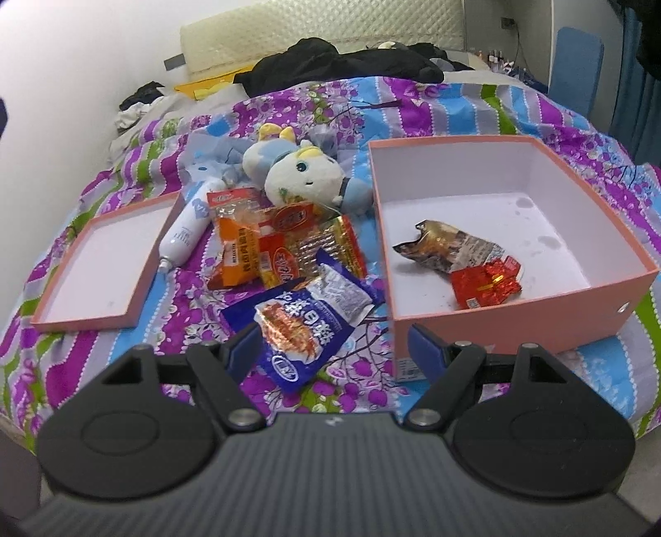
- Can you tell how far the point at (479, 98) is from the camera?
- In camera coordinates, the point at (479, 98) has a depth of 67.4 centimeters.
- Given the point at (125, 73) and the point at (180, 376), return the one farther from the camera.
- As for the point at (125, 73) and the point at (180, 376), the farther away is the point at (125, 73).
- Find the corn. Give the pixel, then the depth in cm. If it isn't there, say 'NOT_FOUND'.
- NOT_FOUND
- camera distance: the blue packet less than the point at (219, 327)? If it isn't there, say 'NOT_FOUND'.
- Yes.
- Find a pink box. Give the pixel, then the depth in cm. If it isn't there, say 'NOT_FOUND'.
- (488, 318), 21.5 centimeters
